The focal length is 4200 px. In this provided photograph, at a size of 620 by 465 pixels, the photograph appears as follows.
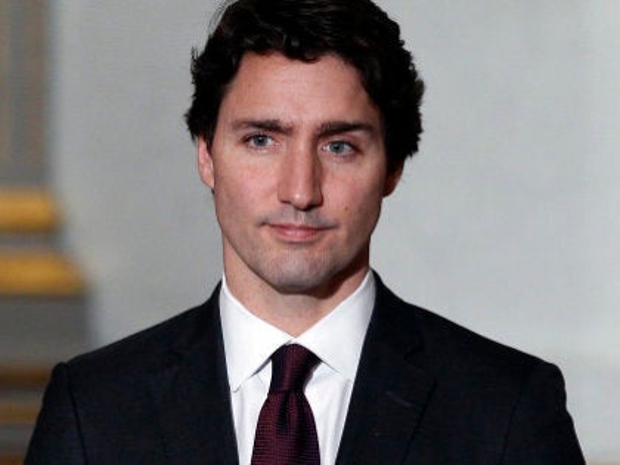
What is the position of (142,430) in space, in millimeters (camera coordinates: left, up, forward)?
(156, -185, 3920)

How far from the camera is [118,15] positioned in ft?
33.9

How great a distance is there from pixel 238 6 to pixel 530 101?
20.6 ft

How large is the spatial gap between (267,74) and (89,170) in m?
6.57

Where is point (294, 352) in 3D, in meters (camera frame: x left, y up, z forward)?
(0.01, -0.11, 3.82)

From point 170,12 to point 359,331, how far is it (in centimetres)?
643

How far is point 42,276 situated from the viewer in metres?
10.4

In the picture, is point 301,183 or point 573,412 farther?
point 573,412

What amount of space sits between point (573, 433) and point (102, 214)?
21.4 ft

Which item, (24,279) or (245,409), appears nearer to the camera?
(245,409)

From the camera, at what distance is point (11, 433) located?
10.2 metres

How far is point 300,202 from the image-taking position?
368cm

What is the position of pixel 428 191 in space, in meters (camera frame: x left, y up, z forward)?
(-0.29, 0.10, 10.21)

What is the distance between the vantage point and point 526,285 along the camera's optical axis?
33.1 ft

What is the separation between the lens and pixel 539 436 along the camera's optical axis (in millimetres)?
3805

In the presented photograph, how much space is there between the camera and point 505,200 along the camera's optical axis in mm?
10217

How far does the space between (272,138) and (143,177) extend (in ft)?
21.4

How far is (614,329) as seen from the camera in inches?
394

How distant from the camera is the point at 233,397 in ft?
12.8

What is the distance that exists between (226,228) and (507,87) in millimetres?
6423
